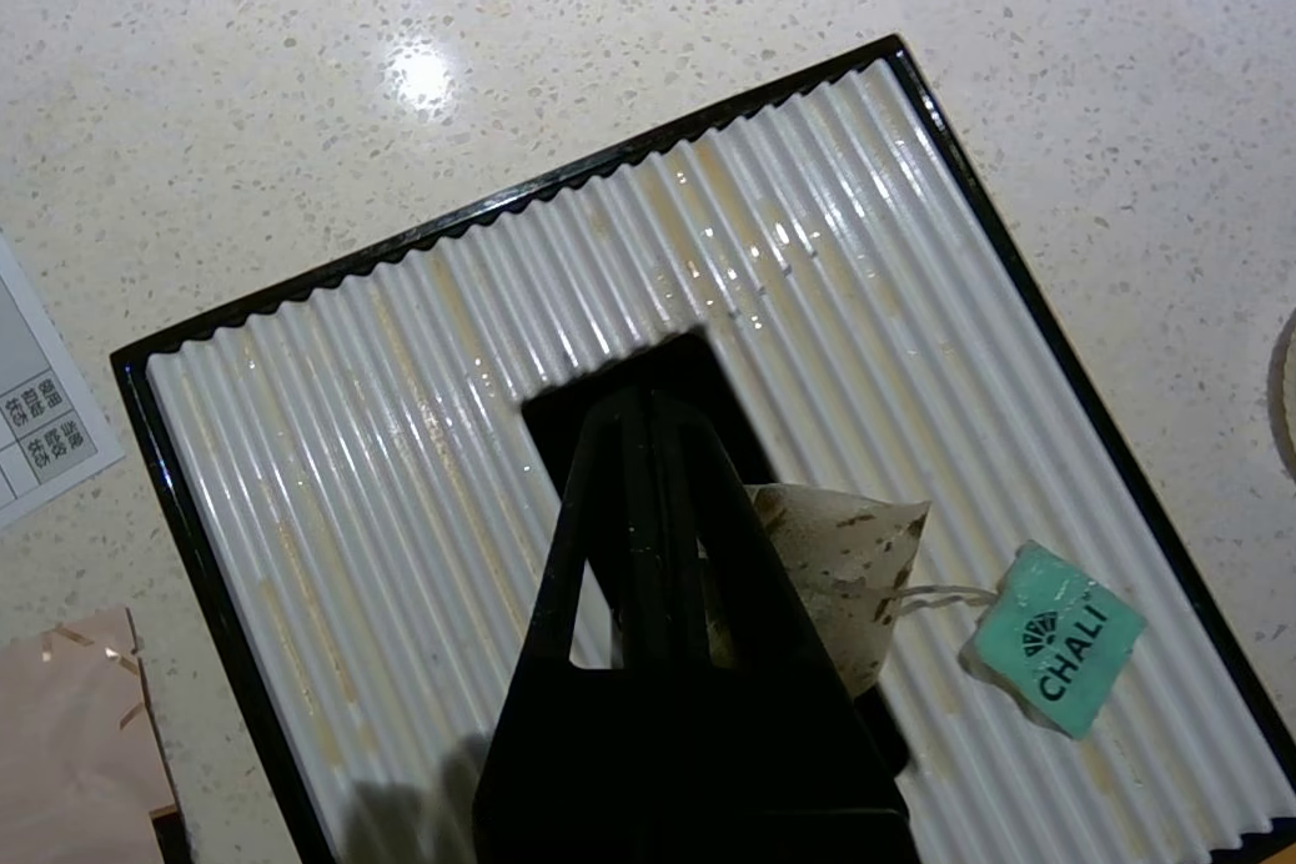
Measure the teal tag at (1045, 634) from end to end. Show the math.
Real span ≈ 1.9 cm
Endpoints: (996, 604), (1115, 677)
Span in pixels = √((1115 - 996)² + (677 - 604)²) = 140 px
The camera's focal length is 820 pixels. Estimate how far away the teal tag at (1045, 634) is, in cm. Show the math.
Depth = focal length × real span / span in pixels = 820 × 1.9 / 140 = 11.1 cm
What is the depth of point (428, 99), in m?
0.287
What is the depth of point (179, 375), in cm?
11.9
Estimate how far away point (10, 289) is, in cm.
27.3
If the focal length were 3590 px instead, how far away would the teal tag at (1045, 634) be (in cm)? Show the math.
Depth = focal length × real span / span in pixels = 3590 × 1.9 / 140 = 48.7 cm
